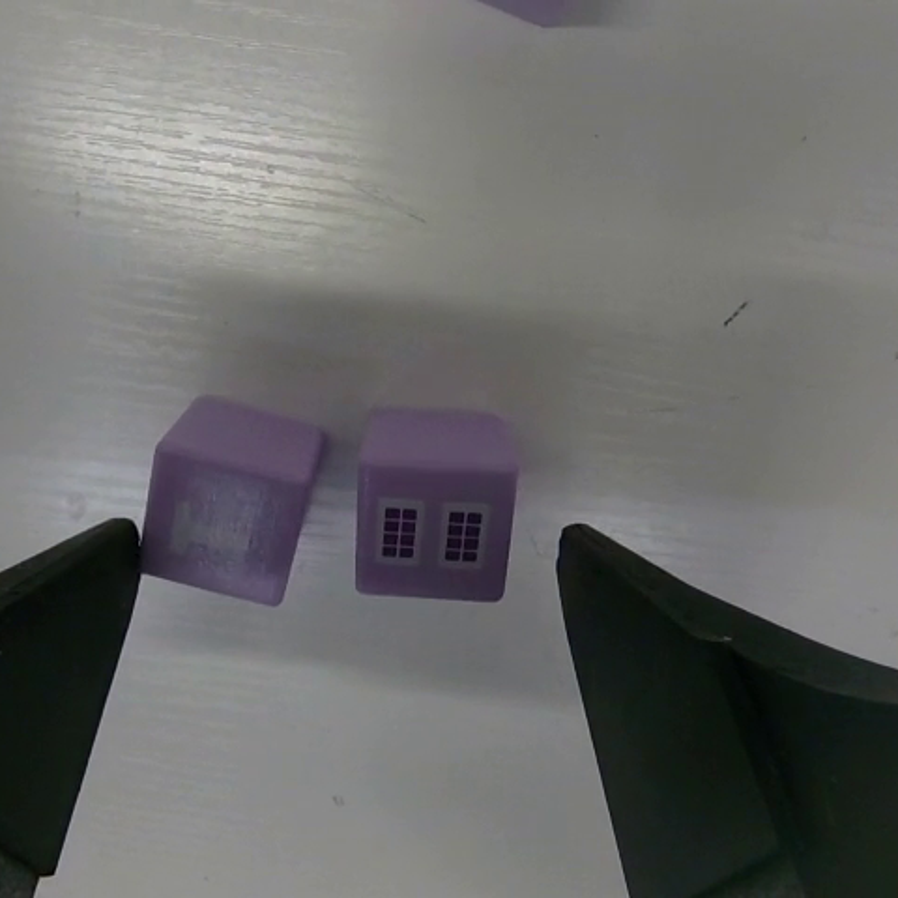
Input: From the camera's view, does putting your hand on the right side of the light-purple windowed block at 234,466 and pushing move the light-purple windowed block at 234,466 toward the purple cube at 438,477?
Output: no
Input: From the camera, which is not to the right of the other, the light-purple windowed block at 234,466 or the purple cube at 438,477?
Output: the light-purple windowed block
